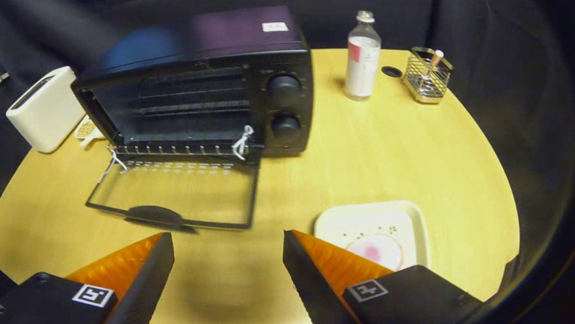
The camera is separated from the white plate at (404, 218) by 29.7 centimeters.
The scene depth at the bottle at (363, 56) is 38.0 centimeters.
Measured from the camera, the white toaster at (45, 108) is 33.1 centimeters away.
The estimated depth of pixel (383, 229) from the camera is 29.0 centimeters.
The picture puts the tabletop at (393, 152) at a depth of 37.3 centimeters.
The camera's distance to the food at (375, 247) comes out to 27.5 centimeters.
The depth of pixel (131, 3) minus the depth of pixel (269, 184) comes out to 10.3 centimeters.
